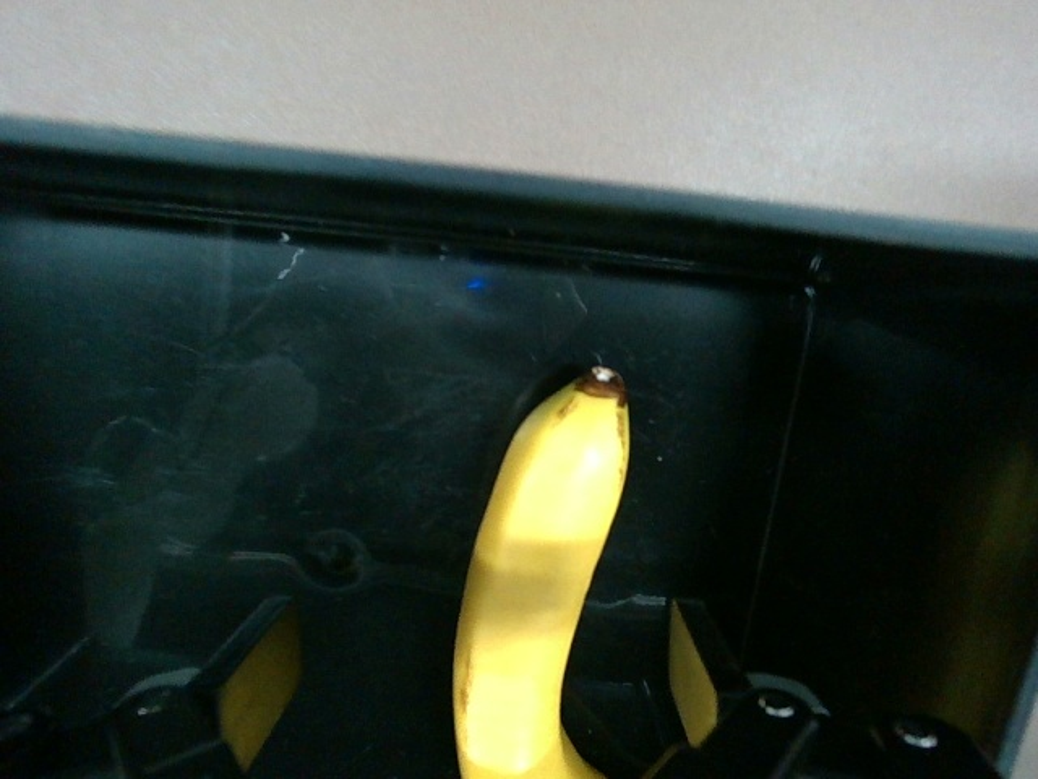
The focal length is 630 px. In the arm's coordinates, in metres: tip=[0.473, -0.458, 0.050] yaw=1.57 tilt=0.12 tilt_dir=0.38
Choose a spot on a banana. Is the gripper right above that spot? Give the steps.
Banana: pixel (545, 534)
Where the gripper would land: (485, 607)
Offset right in the picture ≈ 0.017 m
Offset up in the picture ≈ 0.022 m
Picture right, in the arm's axes = (cos(yaw), sin(yaw)) = (cos(1.57), sin(1.57)) = (0.001, 1.000)
Picture up, in the arm's axes = (-sin(yaw), cos(yaw)) = (-1.000, 0.001)
Move = offset right × picture right + offset up × picture up = 0.017 × (0.001, 1.000) + 0.022 × (-1.000, 0.001) = (-0.022, 0.017) m
New position = tip + move = (0.473, -0.458) + (-0.022, 0.017) = (0.451, -0.441) m
Length of the move = √((-0.022)² + 0.017²) = 0.028 m
Lined up (within 0.02 m)? 0.028 ≥ 0.02, so no
